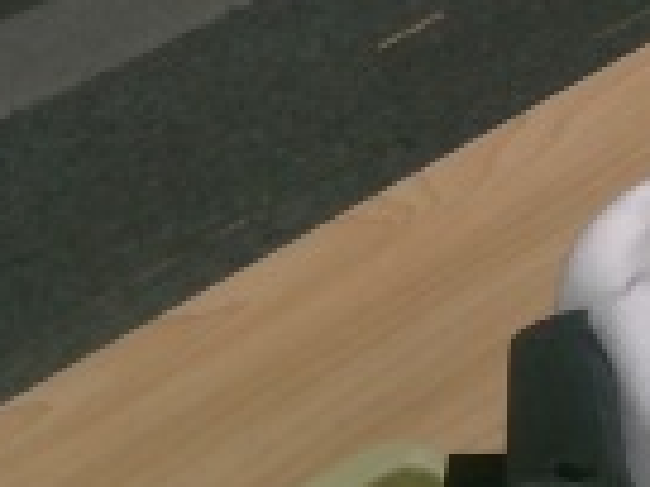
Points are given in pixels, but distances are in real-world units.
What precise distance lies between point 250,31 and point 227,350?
1.157 metres

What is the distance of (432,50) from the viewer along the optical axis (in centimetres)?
144.1

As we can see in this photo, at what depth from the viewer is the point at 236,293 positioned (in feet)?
1.461

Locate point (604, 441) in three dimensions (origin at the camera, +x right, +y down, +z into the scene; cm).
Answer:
(2.2, 1.6, 7.9)

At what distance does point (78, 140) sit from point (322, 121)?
1.035 feet

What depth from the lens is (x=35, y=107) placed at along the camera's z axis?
1.501 meters

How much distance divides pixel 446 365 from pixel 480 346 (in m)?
0.016

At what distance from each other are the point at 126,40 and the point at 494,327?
1238mm

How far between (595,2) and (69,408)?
1.204 metres

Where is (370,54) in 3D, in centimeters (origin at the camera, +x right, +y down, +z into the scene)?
(6.8, -25.5, 145.7)

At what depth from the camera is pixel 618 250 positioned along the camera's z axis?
0.117m

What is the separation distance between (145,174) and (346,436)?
40.47 inches

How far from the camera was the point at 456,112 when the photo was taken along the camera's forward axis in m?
1.356

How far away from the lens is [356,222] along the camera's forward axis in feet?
1.506

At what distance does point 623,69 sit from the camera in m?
0.491

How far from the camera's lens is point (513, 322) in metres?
0.409

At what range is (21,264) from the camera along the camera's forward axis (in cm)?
131.8

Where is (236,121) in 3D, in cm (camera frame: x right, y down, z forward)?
(-10.6, -15.5, 141.4)
